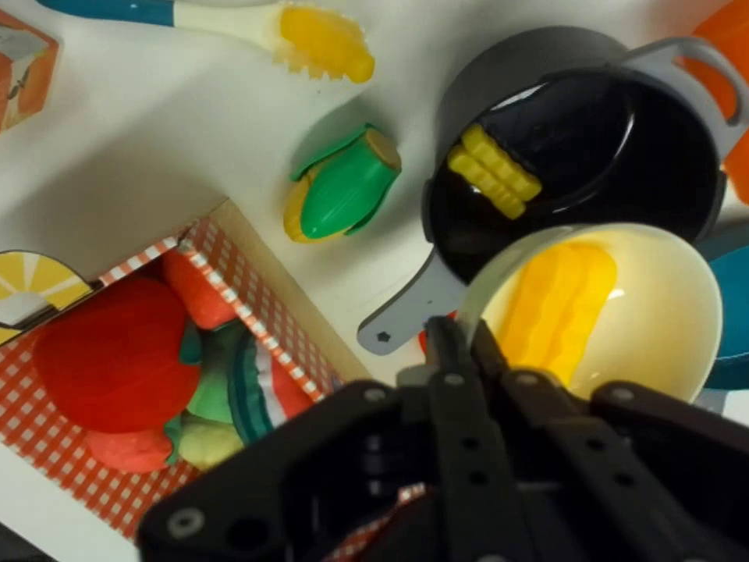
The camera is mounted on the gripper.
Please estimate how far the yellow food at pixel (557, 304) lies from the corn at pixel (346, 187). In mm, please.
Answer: About 139 millimetres
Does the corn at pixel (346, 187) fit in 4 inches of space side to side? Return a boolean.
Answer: True
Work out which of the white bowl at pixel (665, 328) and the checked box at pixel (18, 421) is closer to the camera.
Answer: The white bowl
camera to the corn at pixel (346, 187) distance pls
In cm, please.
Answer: About 29.0 centimetres
